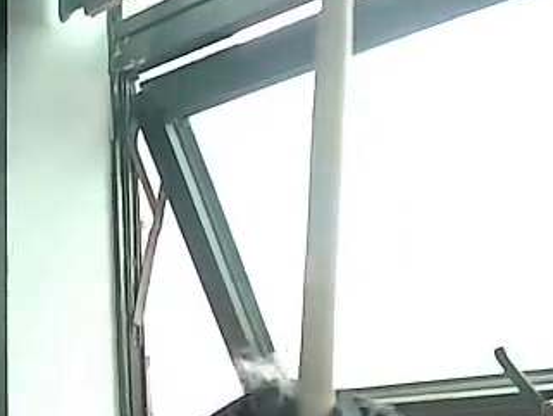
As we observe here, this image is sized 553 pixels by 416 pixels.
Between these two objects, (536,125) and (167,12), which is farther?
(167,12)

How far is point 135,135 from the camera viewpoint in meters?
1.05

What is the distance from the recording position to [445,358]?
2.777ft

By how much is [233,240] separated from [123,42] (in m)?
0.31

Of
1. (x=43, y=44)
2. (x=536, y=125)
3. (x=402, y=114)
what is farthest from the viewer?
(x=43, y=44)

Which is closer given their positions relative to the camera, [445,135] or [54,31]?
[445,135]

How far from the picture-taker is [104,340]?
37.39 inches

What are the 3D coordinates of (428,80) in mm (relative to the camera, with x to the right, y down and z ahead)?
(172, -145, 882)

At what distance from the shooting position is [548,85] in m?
0.80

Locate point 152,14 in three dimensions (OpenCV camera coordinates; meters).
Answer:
(-0.157, -0.247, 1.046)

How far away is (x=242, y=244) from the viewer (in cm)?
99.0

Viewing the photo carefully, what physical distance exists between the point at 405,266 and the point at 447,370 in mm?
127

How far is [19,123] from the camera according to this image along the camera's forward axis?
944mm

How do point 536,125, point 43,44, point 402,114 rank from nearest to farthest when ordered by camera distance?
point 536,125 → point 402,114 → point 43,44

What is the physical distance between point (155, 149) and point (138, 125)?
0.04 m

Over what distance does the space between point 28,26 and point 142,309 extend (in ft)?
1.20

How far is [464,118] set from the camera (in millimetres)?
855

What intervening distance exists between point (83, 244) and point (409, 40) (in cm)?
45.6

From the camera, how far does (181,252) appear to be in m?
1.00

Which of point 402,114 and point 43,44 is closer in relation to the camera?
point 402,114

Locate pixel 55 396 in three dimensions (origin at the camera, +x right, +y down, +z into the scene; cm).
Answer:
(-24.1, 20.7, 87.8)

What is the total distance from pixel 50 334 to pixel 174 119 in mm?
317

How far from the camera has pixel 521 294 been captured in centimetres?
80.4
